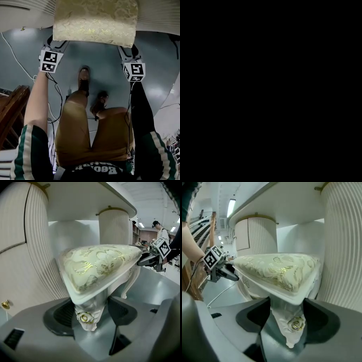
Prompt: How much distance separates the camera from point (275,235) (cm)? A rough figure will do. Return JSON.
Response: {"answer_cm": 52}

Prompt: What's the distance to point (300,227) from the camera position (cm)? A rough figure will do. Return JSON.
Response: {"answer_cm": 51}

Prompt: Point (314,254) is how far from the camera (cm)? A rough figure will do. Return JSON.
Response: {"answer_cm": 49}

